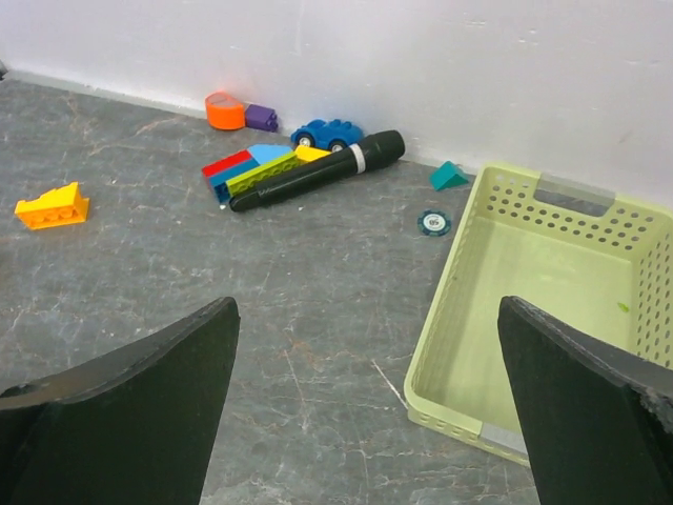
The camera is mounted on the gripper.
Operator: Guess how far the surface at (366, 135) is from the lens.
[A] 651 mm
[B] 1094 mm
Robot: A
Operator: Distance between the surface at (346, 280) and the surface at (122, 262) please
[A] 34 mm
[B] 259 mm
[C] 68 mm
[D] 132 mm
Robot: B
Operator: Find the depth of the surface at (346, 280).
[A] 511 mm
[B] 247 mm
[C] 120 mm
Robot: A
